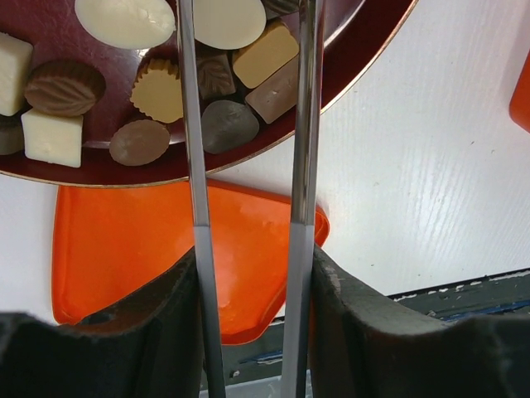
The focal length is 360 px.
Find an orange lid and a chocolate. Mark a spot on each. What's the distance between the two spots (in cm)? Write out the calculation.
Orange lid: at (124, 236), depth ~ 25.5 cm
Chocolate: at (65, 87), depth ~ 16.9 cm
Difference across the image ~ 8.0 cm
Depth difference = 25.5 - 16.9 = 8.6 cm
Straight-line distance = sqrt(difference across the image**2 + depth difference**2) = sqrt(8.0**2 + 8.6**2) = 11.7 cm
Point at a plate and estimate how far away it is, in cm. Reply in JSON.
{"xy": [363, 21], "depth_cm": 17.3}
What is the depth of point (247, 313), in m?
0.337
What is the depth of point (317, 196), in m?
0.261
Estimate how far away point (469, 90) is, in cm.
22.0
